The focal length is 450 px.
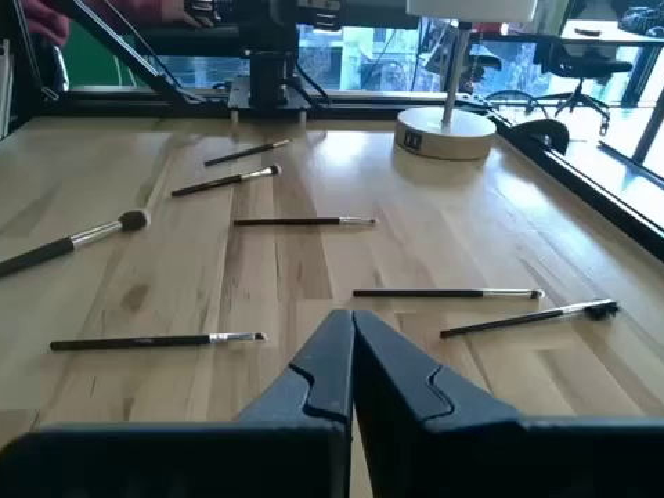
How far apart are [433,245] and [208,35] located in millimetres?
884

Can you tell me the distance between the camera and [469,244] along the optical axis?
0.436 meters

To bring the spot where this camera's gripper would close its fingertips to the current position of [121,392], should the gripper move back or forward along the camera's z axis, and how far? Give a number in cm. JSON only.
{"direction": "forward", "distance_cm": 15.6}

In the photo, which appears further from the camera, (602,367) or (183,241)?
(183,241)

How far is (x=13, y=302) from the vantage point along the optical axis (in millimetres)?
324

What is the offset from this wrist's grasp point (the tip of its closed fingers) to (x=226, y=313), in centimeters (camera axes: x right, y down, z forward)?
(-8.5, 2.9, 22.2)

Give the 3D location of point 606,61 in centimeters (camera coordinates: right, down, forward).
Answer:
(173.0, -118.4, 287.7)

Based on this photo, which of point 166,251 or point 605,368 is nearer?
point 605,368

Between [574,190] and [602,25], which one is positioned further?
[602,25]

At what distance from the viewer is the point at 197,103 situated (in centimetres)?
69.5

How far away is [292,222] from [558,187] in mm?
342

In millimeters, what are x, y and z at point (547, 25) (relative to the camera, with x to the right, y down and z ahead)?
(1121, -1168, 2370)

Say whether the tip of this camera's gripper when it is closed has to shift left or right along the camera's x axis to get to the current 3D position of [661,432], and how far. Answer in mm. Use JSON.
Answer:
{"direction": "right", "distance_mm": 21}

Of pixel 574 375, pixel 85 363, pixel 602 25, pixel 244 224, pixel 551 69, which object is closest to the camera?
pixel 85 363

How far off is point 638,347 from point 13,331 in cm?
44.6

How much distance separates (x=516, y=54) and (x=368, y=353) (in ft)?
11.054

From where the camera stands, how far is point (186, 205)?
465 millimetres

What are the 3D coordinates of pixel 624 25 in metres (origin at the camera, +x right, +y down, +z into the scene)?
(1.642, -1.257, 2.567)

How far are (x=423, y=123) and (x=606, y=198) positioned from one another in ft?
0.816

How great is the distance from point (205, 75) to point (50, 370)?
0.907m

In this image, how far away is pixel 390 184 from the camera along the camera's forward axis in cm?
53.9

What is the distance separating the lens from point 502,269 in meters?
0.406

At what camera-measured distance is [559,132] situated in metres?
0.670

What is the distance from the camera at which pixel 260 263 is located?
38.7cm

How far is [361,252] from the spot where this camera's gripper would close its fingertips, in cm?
30.3

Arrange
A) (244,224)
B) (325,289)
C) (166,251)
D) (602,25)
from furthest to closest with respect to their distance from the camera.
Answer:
(602,25) → (244,224) → (166,251) → (325,289)

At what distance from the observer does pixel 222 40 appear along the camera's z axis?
1054mm
